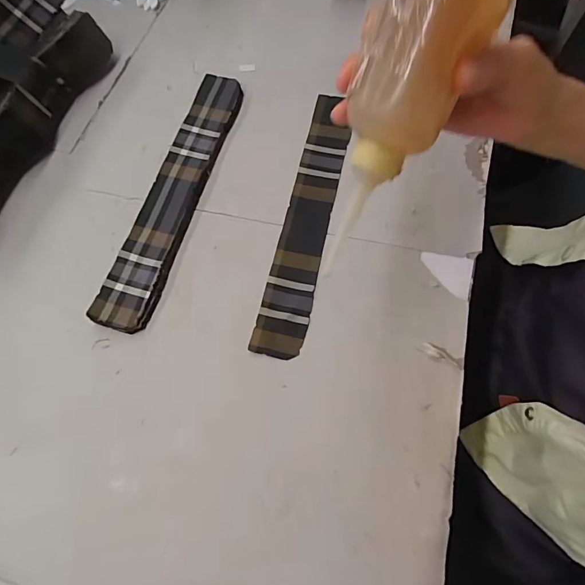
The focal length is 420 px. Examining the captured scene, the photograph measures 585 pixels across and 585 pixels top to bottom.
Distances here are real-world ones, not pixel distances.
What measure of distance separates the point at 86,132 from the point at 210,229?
0.170 meters

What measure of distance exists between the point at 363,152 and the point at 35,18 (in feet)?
1.287

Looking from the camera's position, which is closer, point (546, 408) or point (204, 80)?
point (546, 408)

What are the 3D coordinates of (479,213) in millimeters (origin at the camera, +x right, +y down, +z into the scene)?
(162, -69, 357)

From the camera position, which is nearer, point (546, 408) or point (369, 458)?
point (369, 458)

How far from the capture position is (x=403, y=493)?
11.84 inches

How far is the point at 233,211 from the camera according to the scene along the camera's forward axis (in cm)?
38.0

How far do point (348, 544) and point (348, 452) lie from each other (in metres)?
0.056

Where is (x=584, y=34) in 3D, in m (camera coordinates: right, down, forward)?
(0.895, -0.792, 1.210)

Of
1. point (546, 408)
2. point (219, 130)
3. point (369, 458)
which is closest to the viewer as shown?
point (369, 458)

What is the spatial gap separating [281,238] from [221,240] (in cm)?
5.4

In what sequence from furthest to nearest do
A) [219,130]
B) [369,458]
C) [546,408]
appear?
[219,130], [546,408], [369,458]

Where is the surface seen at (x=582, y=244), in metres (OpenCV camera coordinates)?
(0.231, -0.039, 0.330)

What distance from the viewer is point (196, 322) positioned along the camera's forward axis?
0.344 m

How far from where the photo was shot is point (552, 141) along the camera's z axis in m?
0.298

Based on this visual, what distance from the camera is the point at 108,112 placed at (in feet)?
1.354

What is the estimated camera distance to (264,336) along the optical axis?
0.338 meters

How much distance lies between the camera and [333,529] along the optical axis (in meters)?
0.301

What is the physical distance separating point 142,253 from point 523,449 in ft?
1.245

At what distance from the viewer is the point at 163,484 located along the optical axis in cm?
32.0

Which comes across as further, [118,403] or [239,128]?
[239,128]

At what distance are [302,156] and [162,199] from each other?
13.5cm

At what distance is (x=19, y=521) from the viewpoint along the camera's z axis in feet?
1.037
